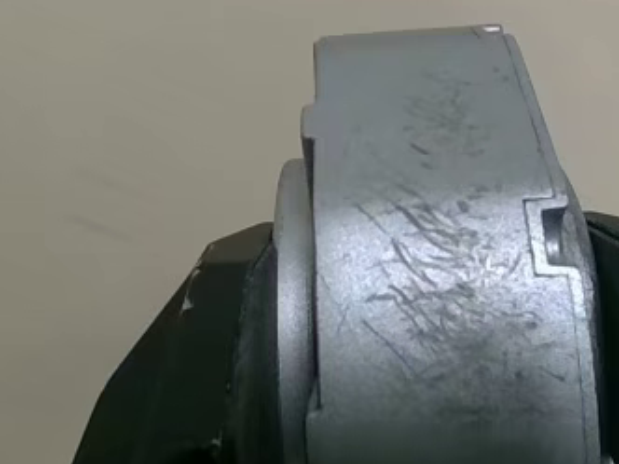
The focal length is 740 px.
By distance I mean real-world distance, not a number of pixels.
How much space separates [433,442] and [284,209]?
0.112 ft

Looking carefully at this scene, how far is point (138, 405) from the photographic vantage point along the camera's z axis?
2.68 inches

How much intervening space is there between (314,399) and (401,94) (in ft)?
0.133

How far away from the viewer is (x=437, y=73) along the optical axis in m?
0.097

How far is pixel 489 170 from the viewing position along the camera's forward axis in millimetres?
86

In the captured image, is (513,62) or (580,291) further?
(513,62)

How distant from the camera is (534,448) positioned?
2.96 inches

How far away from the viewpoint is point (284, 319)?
8.6cm

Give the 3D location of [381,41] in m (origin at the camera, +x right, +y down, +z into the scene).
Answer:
(0.010, -0.027, 0.102)

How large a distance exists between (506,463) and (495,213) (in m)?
0.026

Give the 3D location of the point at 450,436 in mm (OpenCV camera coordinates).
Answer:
(14, 21, 76)

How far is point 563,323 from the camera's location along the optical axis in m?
0.077

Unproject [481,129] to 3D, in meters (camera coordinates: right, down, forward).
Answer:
(0.022, -0.013, 0.090)

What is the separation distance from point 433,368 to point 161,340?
2.8cm

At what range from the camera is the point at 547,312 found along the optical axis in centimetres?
7.8

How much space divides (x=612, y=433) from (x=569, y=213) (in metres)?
0.025

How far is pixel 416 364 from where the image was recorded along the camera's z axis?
3.06 inches

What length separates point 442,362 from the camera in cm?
7.7
